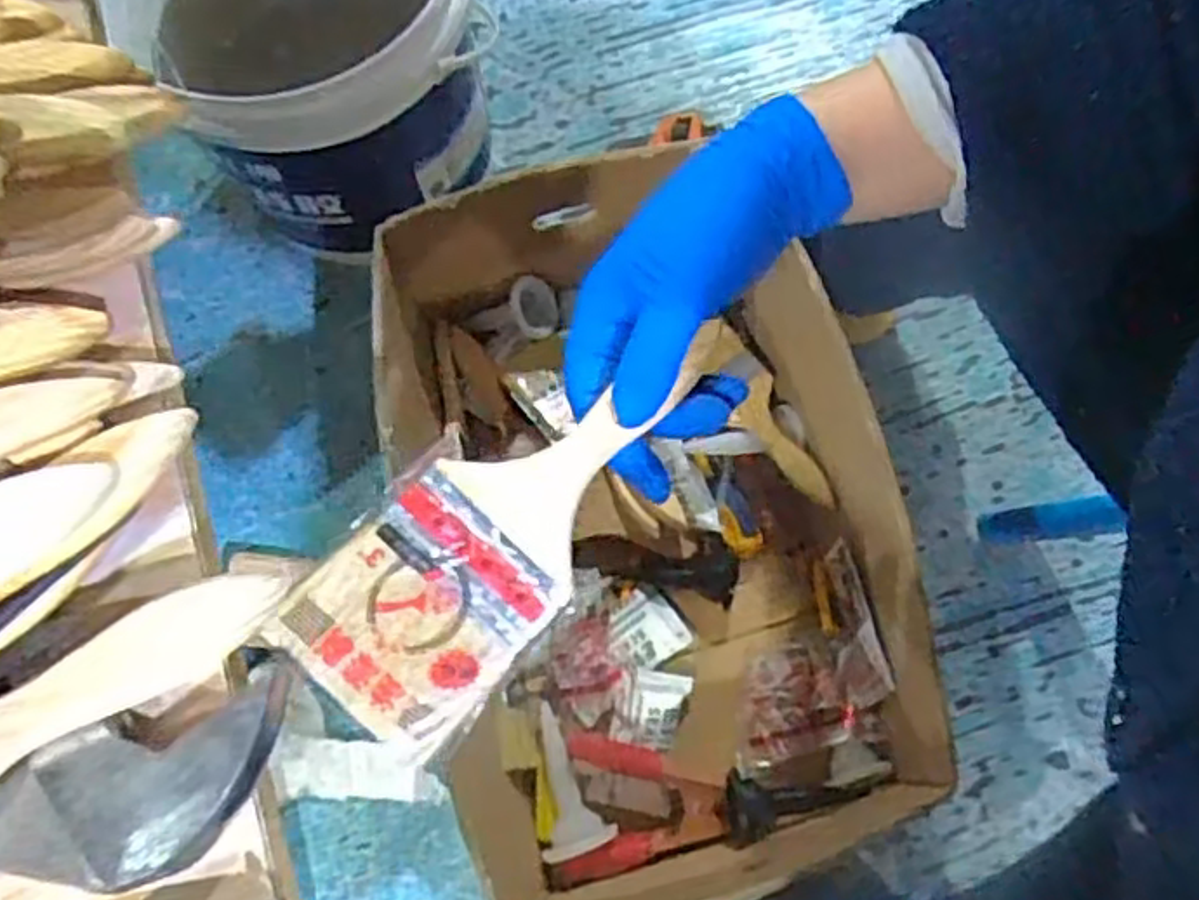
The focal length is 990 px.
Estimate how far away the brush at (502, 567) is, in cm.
35.0
